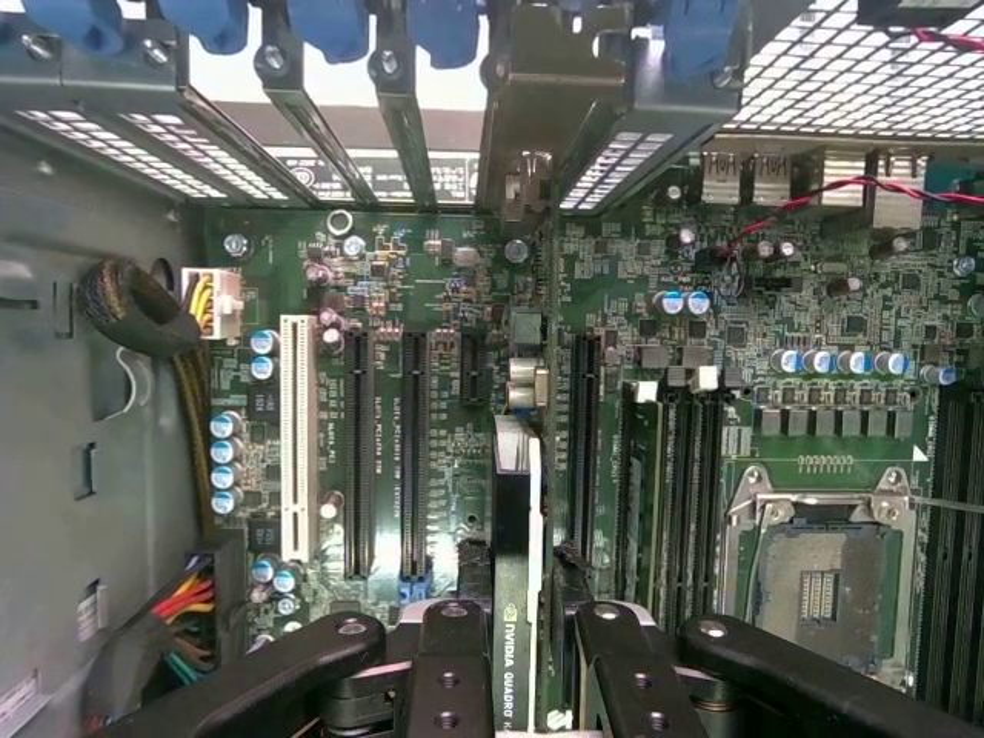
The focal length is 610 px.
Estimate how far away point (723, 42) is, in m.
0.100
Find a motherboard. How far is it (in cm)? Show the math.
Pixel: (732, 411)
Endpoints: (212, 473), (936, 452)
Apparent size = sqrt((936 - 212)**2 + (473 - 452)**2) = 724 px
True size ~ 27.2 cm
Distance from the camera = focal length * true size / apparent size = 610 * 27.2 / 724 = 22.9 cm
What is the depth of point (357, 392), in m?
0.218
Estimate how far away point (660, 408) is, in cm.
21.8
